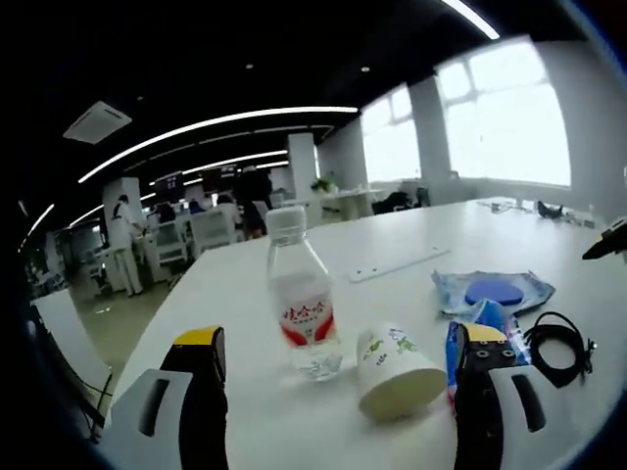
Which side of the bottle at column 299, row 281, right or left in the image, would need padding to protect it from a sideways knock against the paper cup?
right
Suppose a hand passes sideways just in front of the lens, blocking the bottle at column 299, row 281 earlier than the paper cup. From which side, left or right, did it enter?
left
